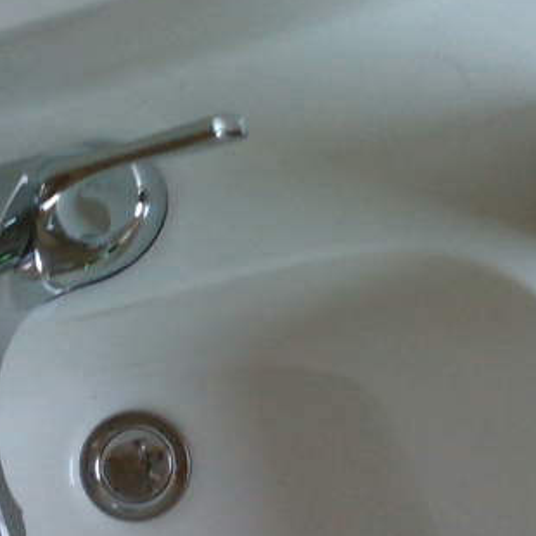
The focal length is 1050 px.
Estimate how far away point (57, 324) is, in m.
0.379
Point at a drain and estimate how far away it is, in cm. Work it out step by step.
Position in the image: (135, 453)
Opposite edges: (80, 465), (189, 465)
Span in pixels = 189 − 80 = 109 px
Actual span ≈ 3.9 cm
Depth = focal length × actual span / span in pixels = 1050 × 3.9 / 109 = 37.6 cm
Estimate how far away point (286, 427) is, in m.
0.366
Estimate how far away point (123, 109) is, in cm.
38.5
